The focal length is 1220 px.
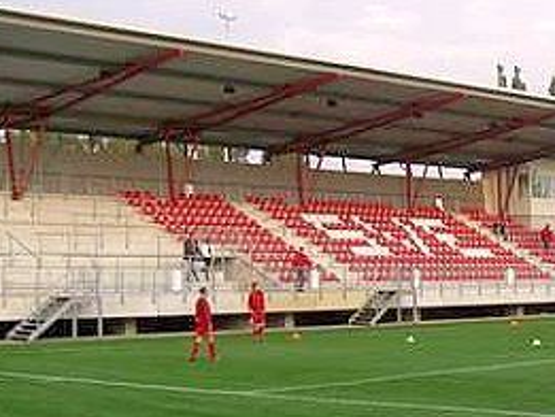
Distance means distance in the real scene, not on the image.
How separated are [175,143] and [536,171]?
1959 cm

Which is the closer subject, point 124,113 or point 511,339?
point 511,339

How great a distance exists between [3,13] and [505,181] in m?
34.1

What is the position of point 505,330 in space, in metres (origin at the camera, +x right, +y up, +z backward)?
(6.89, -3.71, -36.40)

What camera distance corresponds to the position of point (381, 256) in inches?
1945

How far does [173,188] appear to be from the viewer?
50695mm

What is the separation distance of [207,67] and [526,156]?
2452cm

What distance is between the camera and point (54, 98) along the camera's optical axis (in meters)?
42.8

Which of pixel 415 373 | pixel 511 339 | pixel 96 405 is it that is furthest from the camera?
pixel 511 339

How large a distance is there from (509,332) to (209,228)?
49.0ft

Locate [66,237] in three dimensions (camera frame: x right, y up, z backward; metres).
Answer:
(-7.09, -0.99, -42.32)

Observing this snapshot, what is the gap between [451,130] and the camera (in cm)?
5210

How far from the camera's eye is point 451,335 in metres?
34.4

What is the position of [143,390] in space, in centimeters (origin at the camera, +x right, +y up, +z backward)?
(-206, -282, -1909)

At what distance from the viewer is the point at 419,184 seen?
61802 mm

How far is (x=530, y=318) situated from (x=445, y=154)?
13200mm

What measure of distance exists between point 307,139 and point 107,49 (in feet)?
54.2

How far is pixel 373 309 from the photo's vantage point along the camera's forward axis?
146ft

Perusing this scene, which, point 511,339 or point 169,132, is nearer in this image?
point 511,339

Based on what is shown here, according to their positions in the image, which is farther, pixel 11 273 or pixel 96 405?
pixel 11 273

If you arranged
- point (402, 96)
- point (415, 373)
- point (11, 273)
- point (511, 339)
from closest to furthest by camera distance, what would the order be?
point (415, 373), point (511, 339), point (11, 273), point (402, 96)

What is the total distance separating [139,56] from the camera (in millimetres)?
38163

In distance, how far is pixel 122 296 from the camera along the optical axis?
38785mm
